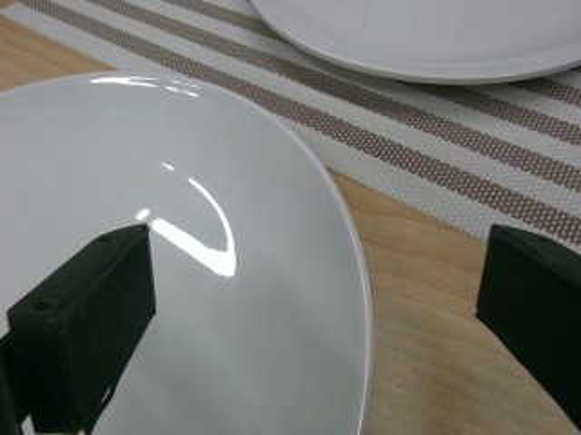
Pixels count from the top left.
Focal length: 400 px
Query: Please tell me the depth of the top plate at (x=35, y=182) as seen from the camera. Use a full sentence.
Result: From the lens, the top plate at (x=35, y=182) is about 16 cm away.
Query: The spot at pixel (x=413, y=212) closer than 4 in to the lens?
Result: Nope
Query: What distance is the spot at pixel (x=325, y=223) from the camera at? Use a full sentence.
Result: In this image, the depth of the spot at pixel (x=325, y=223) is roughly 12 cm.
